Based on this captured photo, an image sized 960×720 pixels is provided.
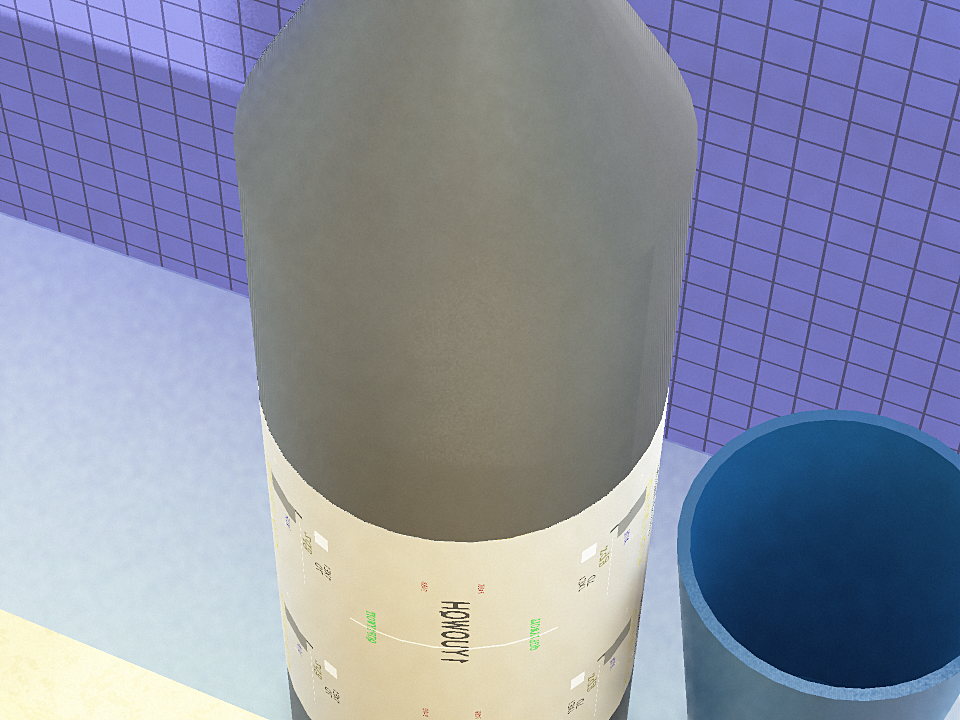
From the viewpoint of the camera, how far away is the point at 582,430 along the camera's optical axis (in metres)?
0.507

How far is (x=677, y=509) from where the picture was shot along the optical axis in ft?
2.363

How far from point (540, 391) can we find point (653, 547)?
231mm

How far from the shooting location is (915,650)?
0.647 m

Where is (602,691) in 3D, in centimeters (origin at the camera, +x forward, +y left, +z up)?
(61.5, -2.9, -7.9)

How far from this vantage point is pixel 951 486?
0.605 metres

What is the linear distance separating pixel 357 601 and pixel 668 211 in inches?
5.14

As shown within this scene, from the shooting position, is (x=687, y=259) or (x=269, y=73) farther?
(x=687, y=259)

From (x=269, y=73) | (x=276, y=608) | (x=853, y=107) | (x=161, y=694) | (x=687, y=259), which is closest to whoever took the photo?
(x=161, y=694)

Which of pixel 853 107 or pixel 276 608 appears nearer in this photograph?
pixel 276 608

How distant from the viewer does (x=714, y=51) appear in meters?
0.800

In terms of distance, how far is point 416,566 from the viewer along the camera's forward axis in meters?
0.539

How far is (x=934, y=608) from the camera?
632 millimetres

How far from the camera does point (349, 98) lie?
45.5 cm

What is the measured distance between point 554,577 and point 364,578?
0.040m

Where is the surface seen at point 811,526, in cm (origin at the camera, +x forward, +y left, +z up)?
(63.8, -8.2, -4.1)

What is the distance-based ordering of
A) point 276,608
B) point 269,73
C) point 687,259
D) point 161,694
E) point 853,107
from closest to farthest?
point 161,694 < point 269,73 < point 276,608 < point 853,107 < point 687,259

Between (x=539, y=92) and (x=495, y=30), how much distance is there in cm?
1.5

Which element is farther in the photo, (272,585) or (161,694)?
(272,585)

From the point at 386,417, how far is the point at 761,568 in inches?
7.03

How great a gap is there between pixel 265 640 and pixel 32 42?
0.324 meters

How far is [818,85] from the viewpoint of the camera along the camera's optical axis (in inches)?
31.23

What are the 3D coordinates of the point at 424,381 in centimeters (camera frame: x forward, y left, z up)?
(48.3, 1.0, -0.4)
